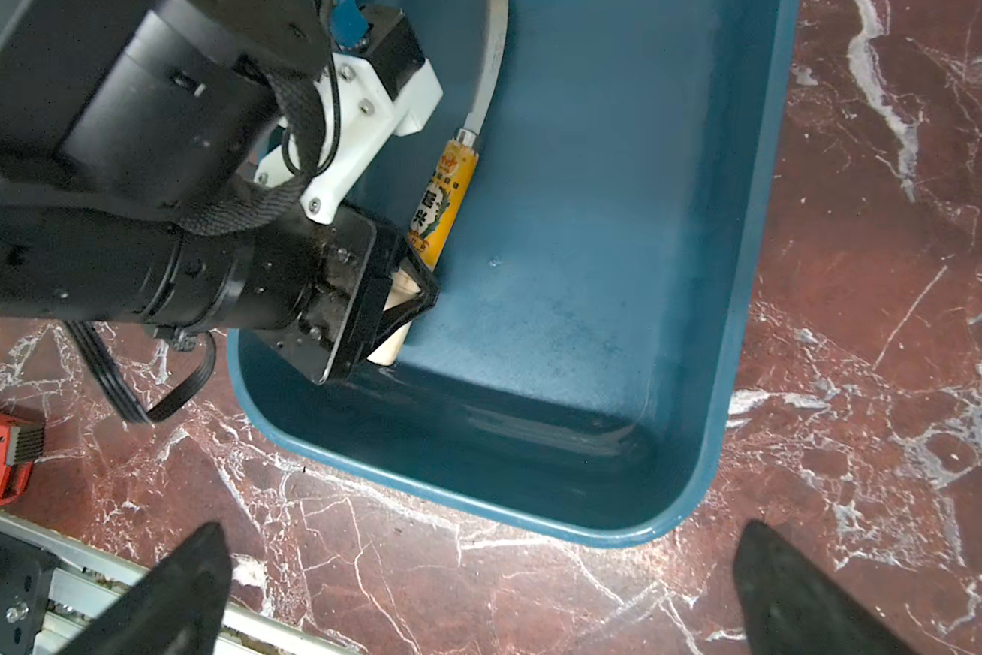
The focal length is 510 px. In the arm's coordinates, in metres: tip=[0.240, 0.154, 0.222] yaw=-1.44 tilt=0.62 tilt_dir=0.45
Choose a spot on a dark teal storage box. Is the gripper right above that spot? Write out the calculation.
Dark teal storage box: pixel (543, 414)
Going straight down, the gripper lands at: (559, 398)
Offset right in the picture ≈ -0.009 m
Offset up in the picture ≈ -0.009 m
Picture right, in the arm's axes = (cos(yaw), sin(yaw)) = (cos(-1.44), sin(-1.44)) = (0.130, -0.991)
Picture up, in the arm's axes = (-sin(yaw), cos(yaw)) = (0.991, 0.130)
Move = offset right · picture right + offset up · picture up = -0.009 · (0.130, -0.991) + (-0.009) · (0.991, 0.130) = (-0.010, 0.008) m
New position = tip + move = (0.240, 0.154) + (-0.010, 0.008) = (0.230, 0.162) m
Distance to move = √((-0.010)² + 0.008²) = 0.013 m
Lined up (within 0.02 m)? 0.013 < 0.02, so yes
